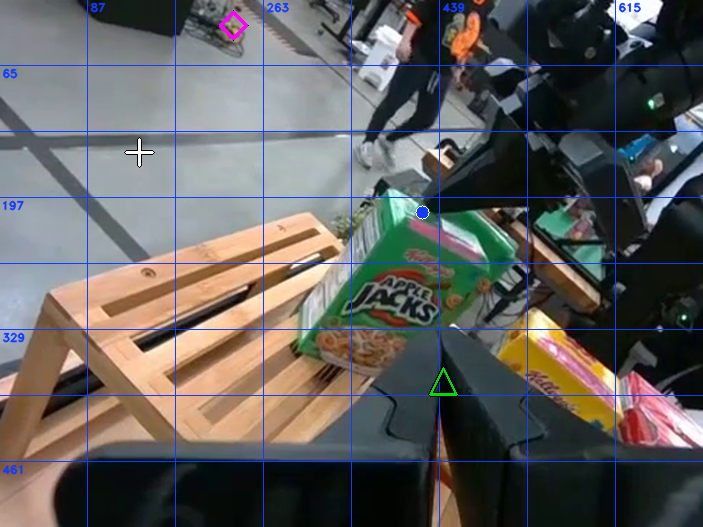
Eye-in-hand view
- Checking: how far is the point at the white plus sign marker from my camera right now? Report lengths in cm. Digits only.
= 217.5
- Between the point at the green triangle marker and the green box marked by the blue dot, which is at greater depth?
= green box marked by the blue dot
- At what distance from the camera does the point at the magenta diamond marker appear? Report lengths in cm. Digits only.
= 361.8
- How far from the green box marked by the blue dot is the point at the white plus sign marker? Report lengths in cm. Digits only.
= 216.1
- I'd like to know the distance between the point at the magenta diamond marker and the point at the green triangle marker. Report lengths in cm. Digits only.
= 405.8
